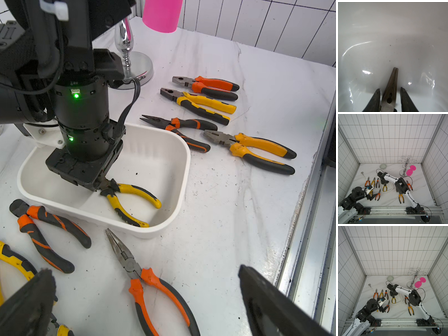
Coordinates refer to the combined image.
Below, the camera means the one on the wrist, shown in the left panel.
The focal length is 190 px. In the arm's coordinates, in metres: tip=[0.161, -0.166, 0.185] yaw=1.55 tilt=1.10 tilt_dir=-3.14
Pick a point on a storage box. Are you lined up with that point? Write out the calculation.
Storage box: at (154, 153)
Spot straight below the gripper: (146, 299)
Gap right in the picture: about 0.019 m
Gap up in the picture: about 0.207 m
Picture right, in the arm's axes = (cos(yaw), sin(yaw)) = (cos(1.55), sin(1.55)) = (0.021, 1.000)
Picture up, in the arm's axes = (-sin(yaw), cos(yaw)) = (-1.000, 0.021)
Move = gap right * picture right + gap up * picture up = 0.019 * (0.021, 1.000) + 0.207 * (-1.000, 0.021) = (-0.207, 0.023) m
Target = tip + move = (0.161, -0.166) + (-0.207, 0.023) = (-0.046, -0.143) m
Length of the move = sqrt((-0.207)^2 + 0.023^2) = 0.208 m
Lined up (within 0.02 m)? 0.208 >= 0.02, so no
